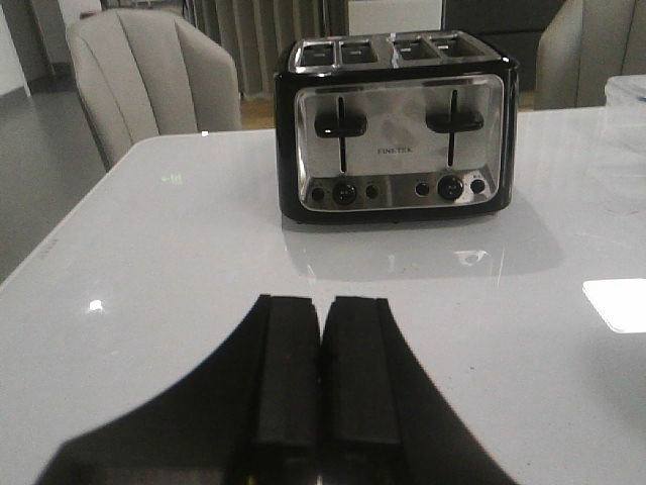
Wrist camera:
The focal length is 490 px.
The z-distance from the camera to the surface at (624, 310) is 41.9 cm.
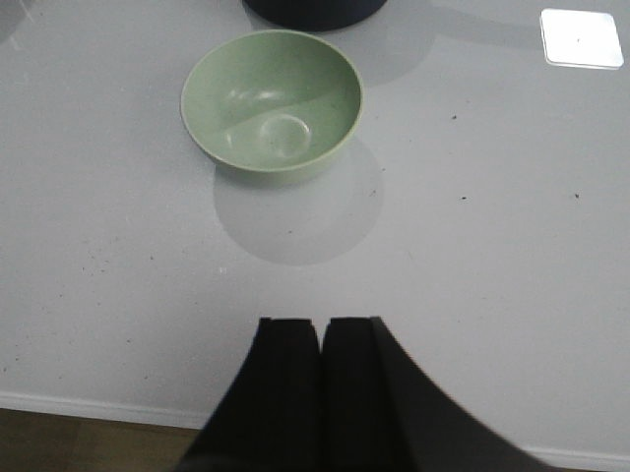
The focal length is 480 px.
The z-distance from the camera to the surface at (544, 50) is 45.6 cm.
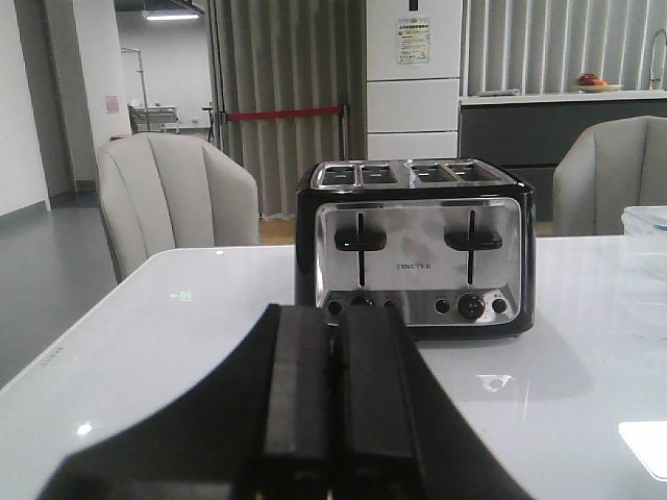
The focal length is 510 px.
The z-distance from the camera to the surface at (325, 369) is 9.0 cm.
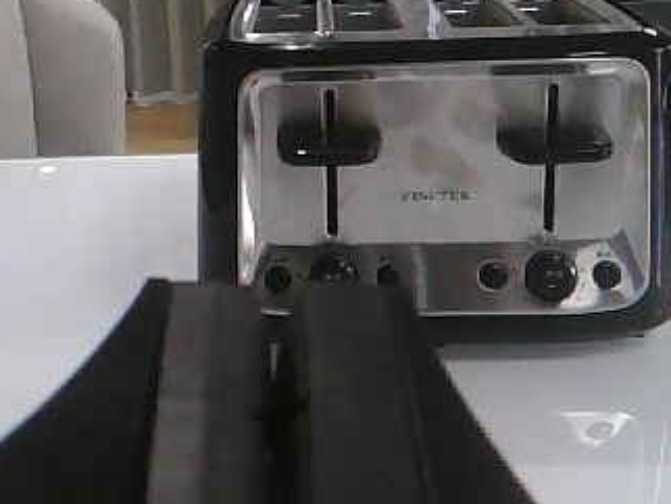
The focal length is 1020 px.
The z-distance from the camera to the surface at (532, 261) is 55.4 cm.
